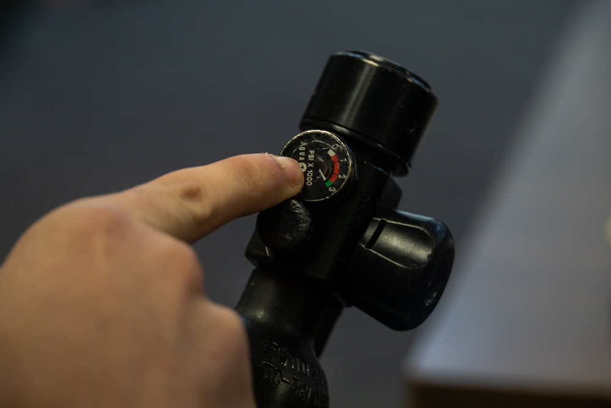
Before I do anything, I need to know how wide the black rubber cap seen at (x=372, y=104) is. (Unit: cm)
4.1
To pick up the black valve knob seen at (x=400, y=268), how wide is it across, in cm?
3.8
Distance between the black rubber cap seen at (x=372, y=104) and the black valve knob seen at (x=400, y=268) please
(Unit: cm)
5.9
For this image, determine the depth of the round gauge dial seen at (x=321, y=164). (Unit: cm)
31.2
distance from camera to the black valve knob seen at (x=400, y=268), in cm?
31.2
